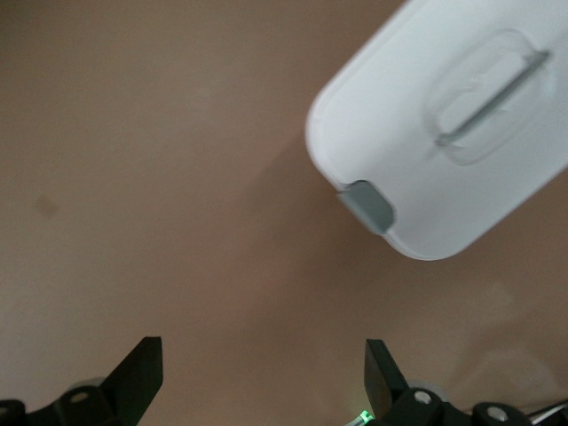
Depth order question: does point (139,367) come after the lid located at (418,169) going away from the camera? No
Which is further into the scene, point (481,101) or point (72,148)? point (72,148)
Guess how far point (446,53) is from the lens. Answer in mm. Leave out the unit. 322
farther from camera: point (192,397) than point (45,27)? Yes
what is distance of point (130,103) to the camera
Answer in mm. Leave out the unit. 464
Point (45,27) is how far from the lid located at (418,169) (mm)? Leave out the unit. 488
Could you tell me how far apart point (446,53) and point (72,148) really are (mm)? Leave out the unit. 482
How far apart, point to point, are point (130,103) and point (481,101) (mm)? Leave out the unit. 426
